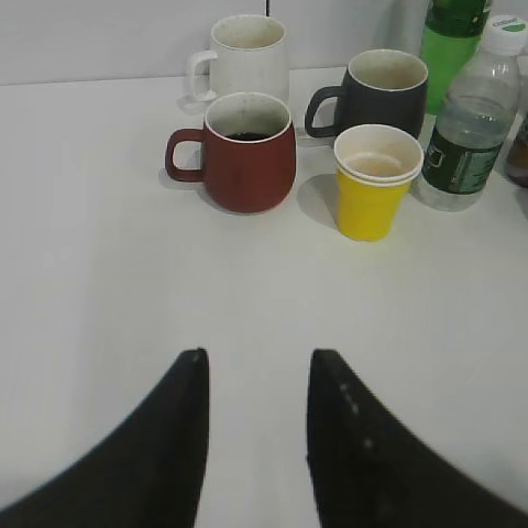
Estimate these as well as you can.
jaw tips to the red cup located at x=241, y=167 forward along the gripper's pointing direction: 354 mm
the yellow cup located at x=378, y=156 lateral offset from the gripper axis: right: 113 mm
depth at the yellow cup located at x=378, y=156: 481 mm
